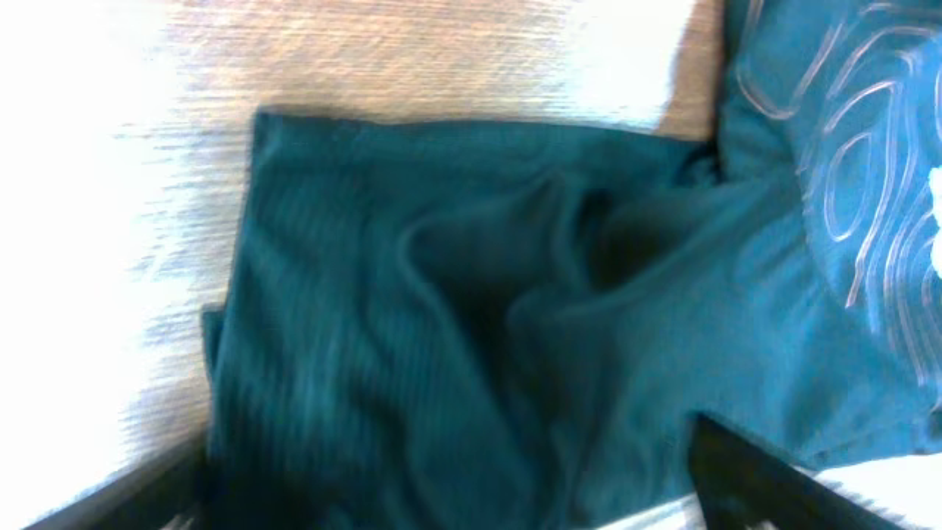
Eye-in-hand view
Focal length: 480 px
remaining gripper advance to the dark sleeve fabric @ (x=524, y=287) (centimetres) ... 3.8
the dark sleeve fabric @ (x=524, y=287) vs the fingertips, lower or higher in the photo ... higher
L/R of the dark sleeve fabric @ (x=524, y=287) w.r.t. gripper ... right
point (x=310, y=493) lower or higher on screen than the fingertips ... lower
